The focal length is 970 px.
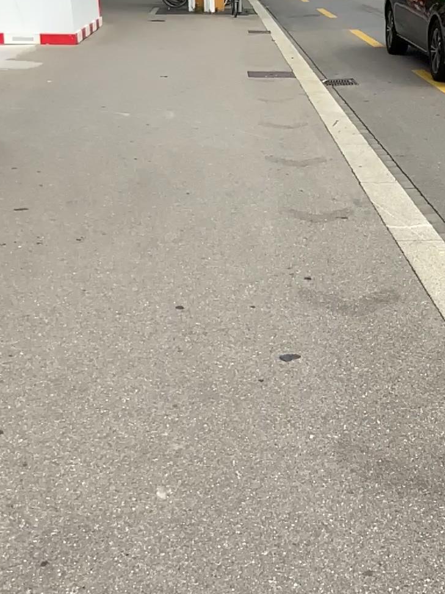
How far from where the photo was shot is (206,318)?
3.84m

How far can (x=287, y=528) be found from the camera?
244 centimetres

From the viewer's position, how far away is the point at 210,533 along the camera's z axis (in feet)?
7.96

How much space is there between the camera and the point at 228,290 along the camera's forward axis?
13.6 ft

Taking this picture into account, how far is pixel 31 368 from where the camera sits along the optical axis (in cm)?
337

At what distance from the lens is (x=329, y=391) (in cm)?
321

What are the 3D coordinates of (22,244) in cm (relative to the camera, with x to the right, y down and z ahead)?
(-95, -24, 471)

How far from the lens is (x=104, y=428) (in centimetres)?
296

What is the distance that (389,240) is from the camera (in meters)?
4.84

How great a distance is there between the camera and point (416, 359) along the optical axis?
3466 millimetres
